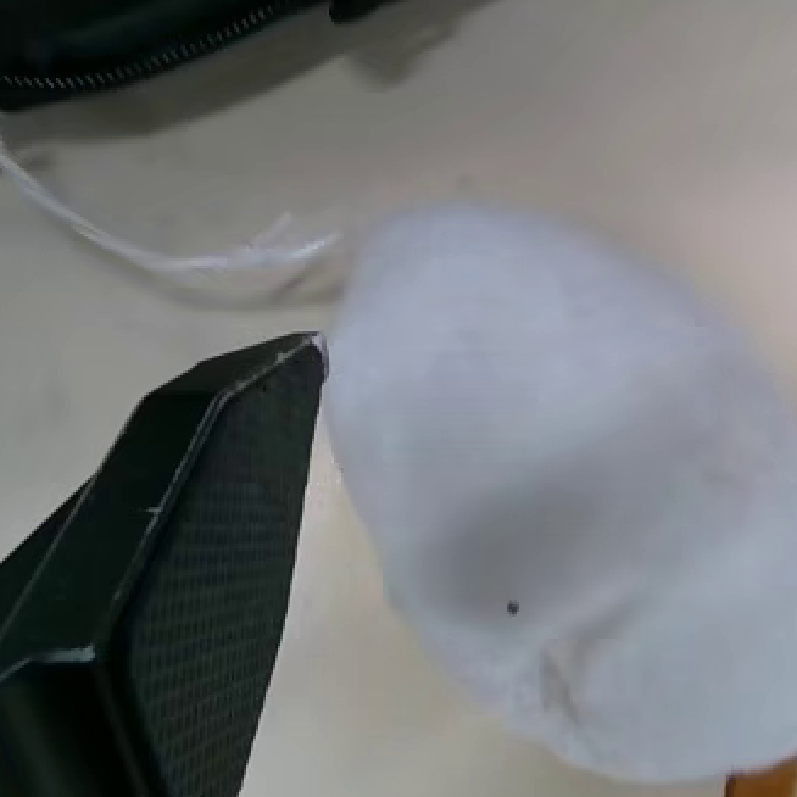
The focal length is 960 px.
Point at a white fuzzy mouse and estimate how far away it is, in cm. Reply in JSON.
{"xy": [595, 495], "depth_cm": 10.9}
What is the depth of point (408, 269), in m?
0.130
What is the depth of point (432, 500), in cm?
11.1
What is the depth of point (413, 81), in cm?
16.1
